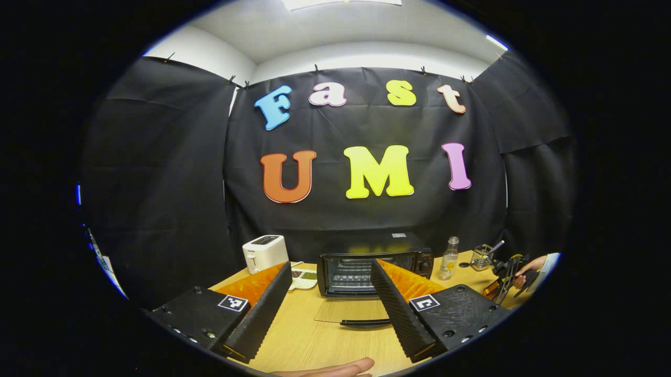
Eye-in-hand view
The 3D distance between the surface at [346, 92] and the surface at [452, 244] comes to 988 millimetres.
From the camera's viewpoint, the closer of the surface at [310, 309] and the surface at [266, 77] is the surface at [310, 309].
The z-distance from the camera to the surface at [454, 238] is 410 millimetres.
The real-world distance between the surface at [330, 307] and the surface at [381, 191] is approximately 579 millimetres.
